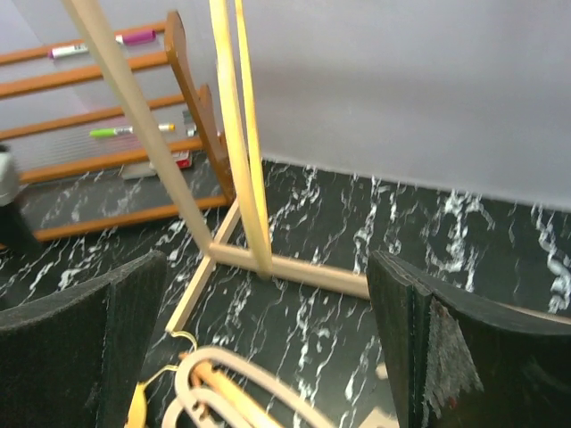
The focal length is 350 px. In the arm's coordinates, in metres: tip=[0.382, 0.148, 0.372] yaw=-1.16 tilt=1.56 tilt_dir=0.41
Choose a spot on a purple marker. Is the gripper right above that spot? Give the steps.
Purple marker: at (139, 37)
Where the gripper would land: (321, 414)
Offset right in the picture ~ -0.182 m
Offset up in the picture ~ 0.385 m
Picture right, in the arm's axes = (cos(yaw), sin(yaw)) = (cos(-1.16), sin(-1.16)) = (0.399, -0.917)
Picture up, in the arm's axes = (-sin(yaw), cos(yaw)) = (0.917, 0.399)
Move = offset right * picture right + offset up * picture up = -0.182 * (0.399, -0.917) + 0.385 * (0.917, 0.399) = (0.280, 0.321) m
New position = tip + move = (0.382, 0.148) + (0.280, 0.321) = (0.662, 0.469) m
Length of the move = sqrt(0.280**2 + 0.321**2) = 0.426 m
Lined up (within 0.02 m)? 0.426 >= 0.02, so no
